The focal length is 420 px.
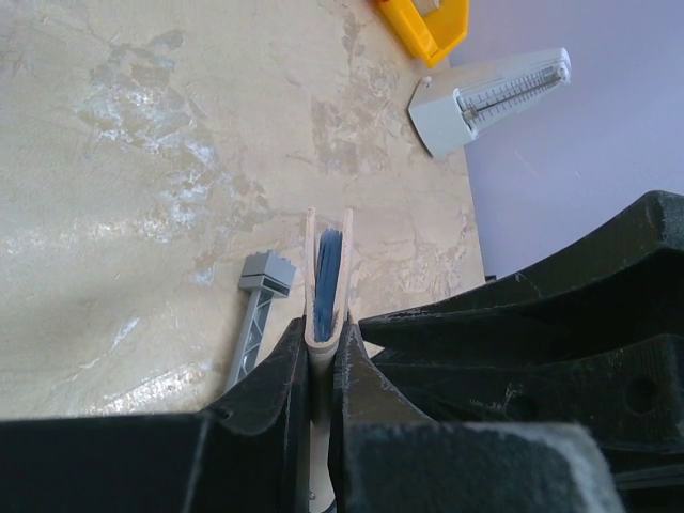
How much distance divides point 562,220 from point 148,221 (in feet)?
2.061

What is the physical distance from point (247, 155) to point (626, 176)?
22.06 inches

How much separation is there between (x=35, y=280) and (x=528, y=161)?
0.685 metres

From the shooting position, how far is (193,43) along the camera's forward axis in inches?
13.35

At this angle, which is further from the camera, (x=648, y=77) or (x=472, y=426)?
(x=648, y=77)

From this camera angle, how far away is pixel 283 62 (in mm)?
417

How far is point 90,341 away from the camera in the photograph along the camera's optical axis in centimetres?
26.4

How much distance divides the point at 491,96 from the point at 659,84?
24.0cm

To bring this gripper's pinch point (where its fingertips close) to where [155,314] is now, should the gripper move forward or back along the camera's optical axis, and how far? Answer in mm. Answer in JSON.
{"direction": "forward", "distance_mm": 149}

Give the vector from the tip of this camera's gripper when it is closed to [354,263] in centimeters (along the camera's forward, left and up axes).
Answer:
(32.8, -1.4, 2.0)

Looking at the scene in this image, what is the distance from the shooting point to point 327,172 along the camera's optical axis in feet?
1.490

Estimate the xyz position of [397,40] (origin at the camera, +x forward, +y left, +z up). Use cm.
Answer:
(59.2, -6.9, 31.5)

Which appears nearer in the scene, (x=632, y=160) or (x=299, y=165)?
(x=299, y=165)

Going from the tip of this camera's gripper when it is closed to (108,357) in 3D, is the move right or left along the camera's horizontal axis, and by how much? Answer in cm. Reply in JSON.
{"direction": "left", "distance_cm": 15.0}

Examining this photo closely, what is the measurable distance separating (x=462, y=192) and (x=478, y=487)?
729 millimetres

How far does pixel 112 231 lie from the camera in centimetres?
28.0

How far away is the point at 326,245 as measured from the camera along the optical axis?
146 millimetres

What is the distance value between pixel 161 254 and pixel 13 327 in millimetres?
98

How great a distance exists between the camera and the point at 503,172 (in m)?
0.722

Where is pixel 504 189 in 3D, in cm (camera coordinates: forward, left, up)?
(72.7, -27.3, 12.3)

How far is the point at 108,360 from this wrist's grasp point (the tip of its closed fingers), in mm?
198

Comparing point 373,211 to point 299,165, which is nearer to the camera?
point 299,165

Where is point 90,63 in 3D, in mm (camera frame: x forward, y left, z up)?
(277, 174, 132)

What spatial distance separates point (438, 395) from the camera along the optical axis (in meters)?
0.136

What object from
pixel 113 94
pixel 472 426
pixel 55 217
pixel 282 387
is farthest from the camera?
pixel 113 94

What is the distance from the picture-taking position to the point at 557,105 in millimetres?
649

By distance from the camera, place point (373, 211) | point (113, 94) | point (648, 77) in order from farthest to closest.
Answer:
point (648, 77), point (373, 211), point (113, 94)
